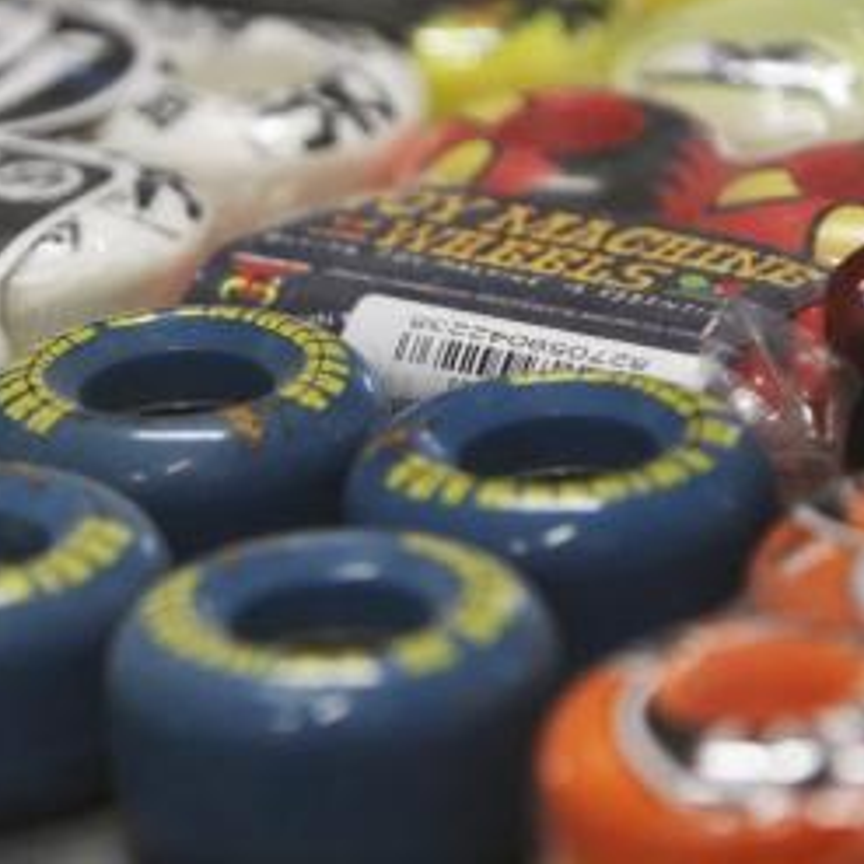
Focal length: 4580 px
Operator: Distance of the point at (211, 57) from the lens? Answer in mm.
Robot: 771 millimeters.
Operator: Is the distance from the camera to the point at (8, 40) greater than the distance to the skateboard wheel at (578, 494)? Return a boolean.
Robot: True
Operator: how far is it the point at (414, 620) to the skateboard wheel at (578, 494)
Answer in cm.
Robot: 3.0 centimeters.
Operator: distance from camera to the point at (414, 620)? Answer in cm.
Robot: 54.1 centimeters.
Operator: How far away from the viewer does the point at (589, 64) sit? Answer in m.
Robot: 0.785 meters.
